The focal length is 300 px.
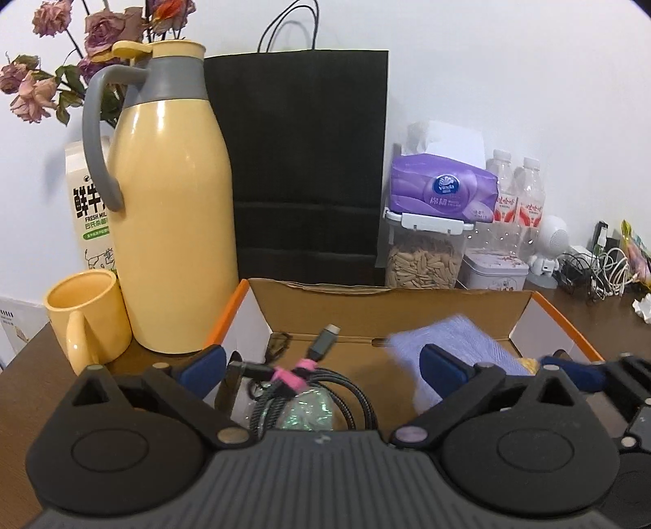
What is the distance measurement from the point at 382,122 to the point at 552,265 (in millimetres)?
435

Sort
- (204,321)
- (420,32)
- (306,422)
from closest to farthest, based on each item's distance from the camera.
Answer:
(306,422) < (204,321) < (420,32)

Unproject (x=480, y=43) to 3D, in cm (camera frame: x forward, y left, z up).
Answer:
(35.2, -26.5, 38.6)

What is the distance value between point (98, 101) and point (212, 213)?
0.15m

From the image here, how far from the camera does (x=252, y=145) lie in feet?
1.14

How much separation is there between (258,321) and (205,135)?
0.611ft

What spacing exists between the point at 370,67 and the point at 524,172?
332 millimetres

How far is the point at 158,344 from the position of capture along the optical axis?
277mm

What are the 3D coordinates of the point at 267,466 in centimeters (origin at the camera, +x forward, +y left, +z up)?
(4.9, 1.1, -3.7)

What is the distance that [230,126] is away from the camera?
1.110 ft

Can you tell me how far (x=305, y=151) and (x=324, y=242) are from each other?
4.64 inches

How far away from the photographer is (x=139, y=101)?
0.20 meters

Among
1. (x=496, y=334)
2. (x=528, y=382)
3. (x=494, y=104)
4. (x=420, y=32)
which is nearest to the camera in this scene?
(x=528, y=382)

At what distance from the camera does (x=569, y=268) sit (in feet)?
1.52

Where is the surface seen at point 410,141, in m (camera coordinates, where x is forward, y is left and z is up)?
(0.396, -0.125, 0.186)

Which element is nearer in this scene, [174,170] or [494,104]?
[174,170]

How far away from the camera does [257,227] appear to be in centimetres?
38.6

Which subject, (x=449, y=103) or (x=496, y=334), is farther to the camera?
(x=449, y=103)

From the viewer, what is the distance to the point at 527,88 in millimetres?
378

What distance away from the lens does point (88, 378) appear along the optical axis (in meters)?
0.07

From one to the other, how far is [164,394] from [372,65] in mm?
363

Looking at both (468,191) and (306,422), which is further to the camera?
(468,191)

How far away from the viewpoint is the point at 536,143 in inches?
16.59
